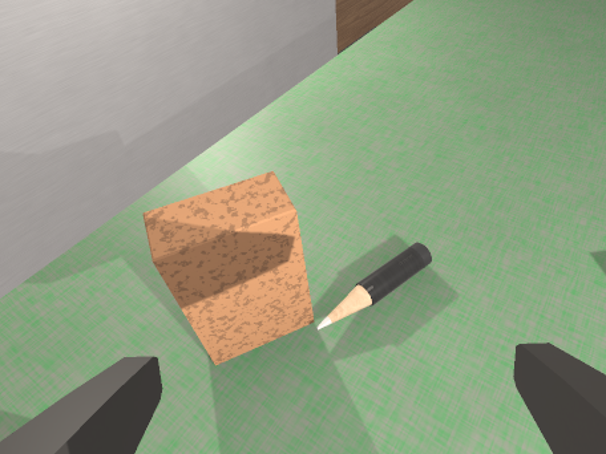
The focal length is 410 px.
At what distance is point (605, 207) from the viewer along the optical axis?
0.946 ft

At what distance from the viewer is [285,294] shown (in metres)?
0.22

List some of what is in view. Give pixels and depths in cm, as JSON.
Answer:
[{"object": "marker", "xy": [382, 282], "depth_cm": 24.7}, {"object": "box", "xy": [234, 264], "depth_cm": 18.8}]

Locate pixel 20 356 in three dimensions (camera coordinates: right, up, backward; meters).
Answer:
(-0.167, -0.077, -0.259)

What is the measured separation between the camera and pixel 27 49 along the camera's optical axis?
0.56m

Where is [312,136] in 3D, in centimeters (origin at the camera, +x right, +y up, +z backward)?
(1.0, 8.6, -38.4)

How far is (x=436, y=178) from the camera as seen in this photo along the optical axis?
1.077ft

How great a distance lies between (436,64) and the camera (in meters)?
0.46

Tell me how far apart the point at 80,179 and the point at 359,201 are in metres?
0.54

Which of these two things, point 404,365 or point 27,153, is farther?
point 27,153

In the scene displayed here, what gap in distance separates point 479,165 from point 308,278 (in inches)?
7.06

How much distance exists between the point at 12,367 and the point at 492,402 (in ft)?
0.90

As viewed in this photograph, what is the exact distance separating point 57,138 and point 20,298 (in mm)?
419

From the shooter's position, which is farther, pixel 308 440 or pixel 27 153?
pixel 27 153

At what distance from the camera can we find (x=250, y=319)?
8.72 inches

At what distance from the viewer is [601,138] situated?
34.2 cm

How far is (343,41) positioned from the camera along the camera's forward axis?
7.697 feet
